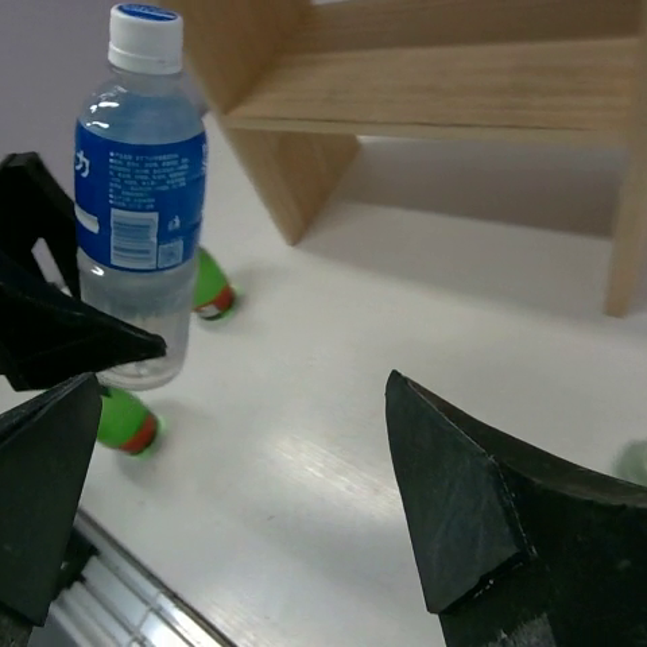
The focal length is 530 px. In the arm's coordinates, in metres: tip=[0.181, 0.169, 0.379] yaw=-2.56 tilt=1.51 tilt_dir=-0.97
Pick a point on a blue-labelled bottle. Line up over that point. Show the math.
Blue-labelled bottle: pixel (142, 138)
Where the gripper would land: (452, 595)
Offset right in the picture: about -0.044 m
Offset up in the picture: about 0.125 m
Picture right, in the arm's axes = (cos(yaw), sin(yaw)) = (cos(-2.56), sin(-2.56)) = (-0.836, -0.549)
Picture up, in the arm's axes = (-sin(yaw), cos(yaw)) = (0.549, -0.836)
Move = offset right * picture right + offset up * picture up = -0.044 * (-0.836, -0.549) + 0.125 * (0.549, -0.836) = (0.105, -0.080) m
New position = tip + move = (0.181, 0.169) + (0.105, -0.080) = (0.286, 0.089) m
Distance to move = sqrt(0.105^2 + (-0.080)^2) = 0.132 m
Lined up already (within 0.02 m)? 0.132 >= 0.02, so no
